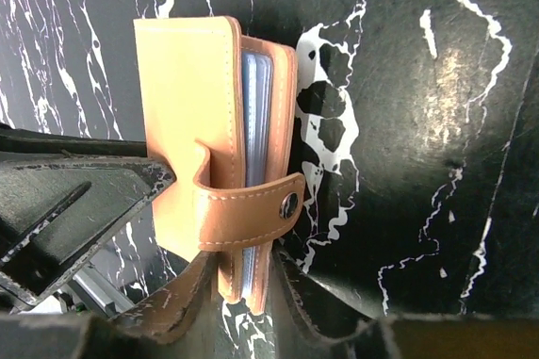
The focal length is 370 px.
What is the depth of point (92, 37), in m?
0.211
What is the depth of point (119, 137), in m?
0.226
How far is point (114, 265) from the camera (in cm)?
31.3
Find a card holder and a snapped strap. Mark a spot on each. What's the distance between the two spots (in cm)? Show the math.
Card holder: pixel (185, 100), depth: about 13.0 cm
Snapped strap: pixel (246, 213), depth: about 11.3 cm
Gap in the image plane: about 4.5 cm
Depth gap = 13.0 - 11.3 = 1.7 cm
Distance = sqrt(gap in the image plane^2 + depth gap^2) = sqrt(4.5^2 + 1.7^2) = 4.8 cm
